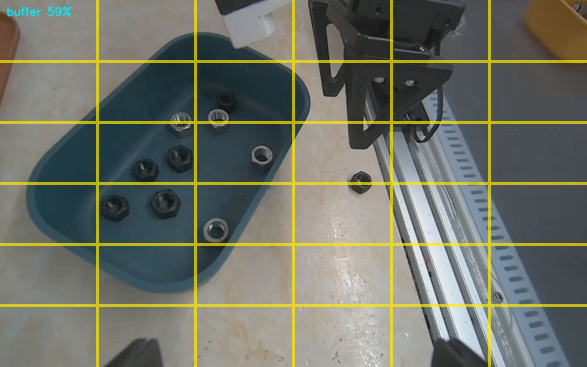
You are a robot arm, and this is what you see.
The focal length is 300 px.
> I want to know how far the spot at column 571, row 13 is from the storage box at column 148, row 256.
70.5 centimeters
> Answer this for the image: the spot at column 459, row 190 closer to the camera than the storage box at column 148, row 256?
no
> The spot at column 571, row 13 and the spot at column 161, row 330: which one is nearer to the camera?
the spot at column 161, row 330
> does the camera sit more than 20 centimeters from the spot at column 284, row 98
yes
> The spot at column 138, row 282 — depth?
20.3 centimeters
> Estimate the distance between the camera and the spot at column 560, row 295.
32.6 centimeters
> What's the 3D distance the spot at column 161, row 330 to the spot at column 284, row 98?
24.6 centimeters
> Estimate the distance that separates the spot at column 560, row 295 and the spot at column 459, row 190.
14.1 centimeters
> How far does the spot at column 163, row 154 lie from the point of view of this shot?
31.4 centimeters
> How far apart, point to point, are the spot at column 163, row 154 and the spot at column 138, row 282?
14.8 centimeters
